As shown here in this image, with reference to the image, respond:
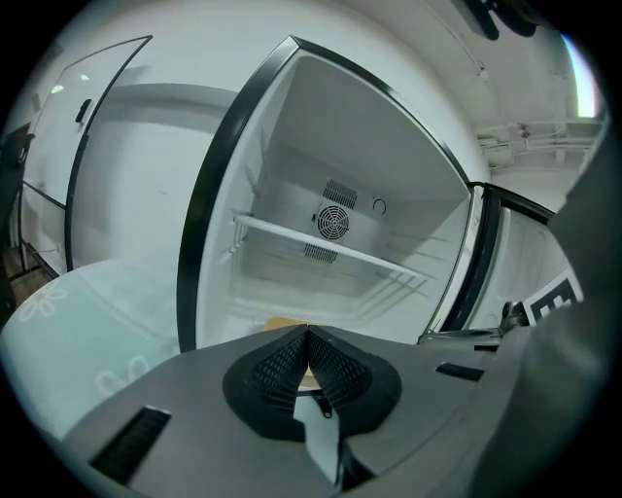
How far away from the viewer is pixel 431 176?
0.20 meters

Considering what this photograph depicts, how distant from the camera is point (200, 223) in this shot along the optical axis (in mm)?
98

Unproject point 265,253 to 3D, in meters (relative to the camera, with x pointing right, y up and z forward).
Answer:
(-0.101, -0.008, 0.314)

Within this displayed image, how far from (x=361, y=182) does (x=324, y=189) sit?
9.8cm

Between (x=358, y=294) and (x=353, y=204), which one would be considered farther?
(x=358, y=294)

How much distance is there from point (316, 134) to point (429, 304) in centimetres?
38.2

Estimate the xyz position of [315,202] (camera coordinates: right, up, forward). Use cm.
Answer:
(0.8, 10.5, 31.6)

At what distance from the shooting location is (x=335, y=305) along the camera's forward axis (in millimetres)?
401

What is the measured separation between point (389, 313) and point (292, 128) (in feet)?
1.44

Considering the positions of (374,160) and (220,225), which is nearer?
(220,225)

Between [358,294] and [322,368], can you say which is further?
[358,294]

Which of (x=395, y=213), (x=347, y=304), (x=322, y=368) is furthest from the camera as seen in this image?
(x=347, y=304)

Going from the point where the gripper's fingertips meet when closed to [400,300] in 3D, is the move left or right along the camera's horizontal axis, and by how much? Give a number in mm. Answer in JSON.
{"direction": "right", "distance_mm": 199}

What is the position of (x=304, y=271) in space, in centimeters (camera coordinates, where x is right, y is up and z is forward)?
(-1.8, -5.3, 35.2)

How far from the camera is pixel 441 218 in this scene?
254 millimetres

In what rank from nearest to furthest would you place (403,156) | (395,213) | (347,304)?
(403,156) < (395,213) < (347,304)

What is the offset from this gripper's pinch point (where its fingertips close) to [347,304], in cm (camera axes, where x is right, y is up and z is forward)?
(9.7, -10.9, 30.2)

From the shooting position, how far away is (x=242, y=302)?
0.32 meters

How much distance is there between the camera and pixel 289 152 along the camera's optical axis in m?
0.27

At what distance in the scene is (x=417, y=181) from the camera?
0.24m

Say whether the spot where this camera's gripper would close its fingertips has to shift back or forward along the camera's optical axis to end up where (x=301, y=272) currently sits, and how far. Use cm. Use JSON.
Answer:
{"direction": "forward", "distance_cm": 24.0}

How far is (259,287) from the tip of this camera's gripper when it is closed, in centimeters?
25.7

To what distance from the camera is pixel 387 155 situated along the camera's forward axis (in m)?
0.20

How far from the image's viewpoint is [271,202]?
291 mm

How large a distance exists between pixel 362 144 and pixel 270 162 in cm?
17.7

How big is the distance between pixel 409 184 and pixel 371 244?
0.587ft

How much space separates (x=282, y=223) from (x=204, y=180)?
21.5cm
